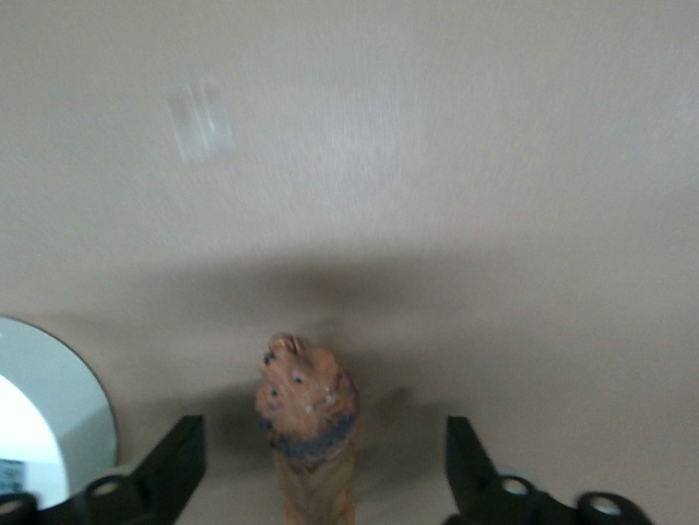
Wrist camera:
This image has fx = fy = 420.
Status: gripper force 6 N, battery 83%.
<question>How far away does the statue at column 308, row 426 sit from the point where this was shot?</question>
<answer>12.7 cm.</answer>
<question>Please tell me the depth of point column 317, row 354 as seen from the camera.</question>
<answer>14.0 cm.</answer>
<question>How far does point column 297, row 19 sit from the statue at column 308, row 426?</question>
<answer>15.8 cm.</answer>
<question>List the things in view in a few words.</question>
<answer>Brown carved figure, round pale object, clear tape-like strip, black gripper fingers</answer>
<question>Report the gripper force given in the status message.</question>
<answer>6 N</answer>
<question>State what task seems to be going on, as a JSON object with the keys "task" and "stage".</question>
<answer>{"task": "picking up a small carved figure", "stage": "approaching with the gripper open"}</answer>
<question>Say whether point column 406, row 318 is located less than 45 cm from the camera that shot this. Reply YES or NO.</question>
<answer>YES.</answer>
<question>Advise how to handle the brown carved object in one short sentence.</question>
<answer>Grip it gently around its body and lift it slowly, so its carved surface isn't chipped.</answer>
